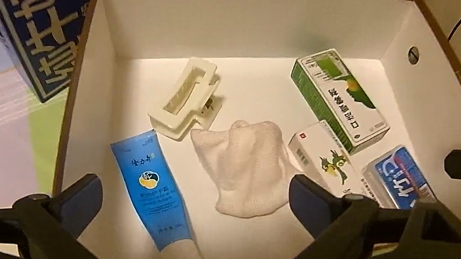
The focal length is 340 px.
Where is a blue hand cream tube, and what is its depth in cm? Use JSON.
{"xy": [152, 189], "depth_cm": 29.4}
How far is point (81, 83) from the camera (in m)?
0.243
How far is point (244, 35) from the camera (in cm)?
36.4
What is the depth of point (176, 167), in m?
0.317
